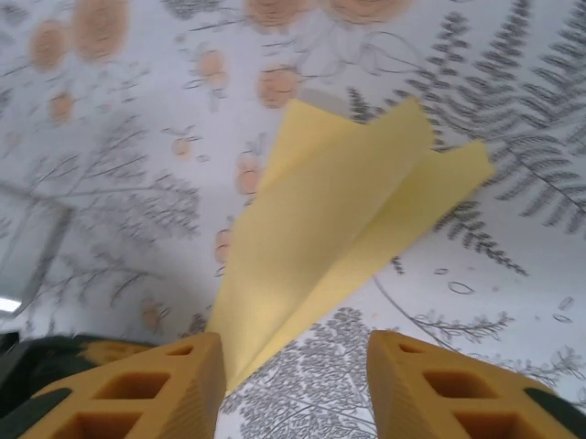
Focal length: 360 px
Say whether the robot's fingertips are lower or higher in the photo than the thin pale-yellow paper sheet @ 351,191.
In the photo, the robot's fingertips appear lower than the thin pale-yellow paper sheet @ 351,191.
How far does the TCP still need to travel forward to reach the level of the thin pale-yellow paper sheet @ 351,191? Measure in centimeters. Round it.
Estimated 7 cm.
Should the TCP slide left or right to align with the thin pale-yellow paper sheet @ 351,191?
Right.
